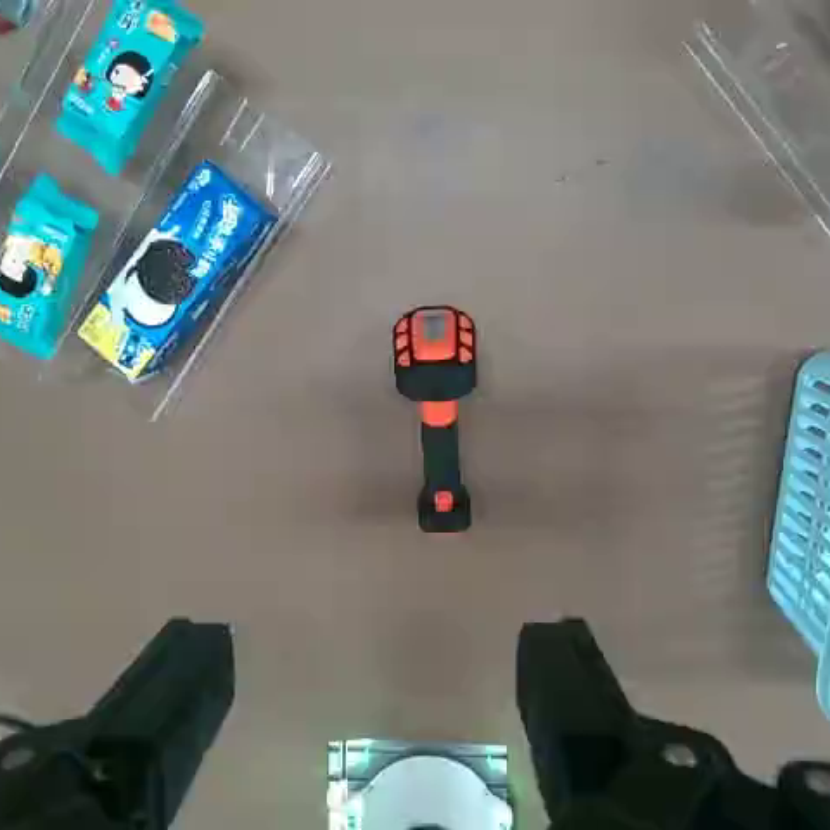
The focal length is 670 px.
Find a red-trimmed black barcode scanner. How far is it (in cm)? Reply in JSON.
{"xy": [434, 336], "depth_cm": 56.4}
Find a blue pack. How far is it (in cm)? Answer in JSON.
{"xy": [146, 38], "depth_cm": 45.0}
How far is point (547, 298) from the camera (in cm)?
61.2
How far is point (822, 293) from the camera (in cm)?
60.5
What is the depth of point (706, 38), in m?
0.556
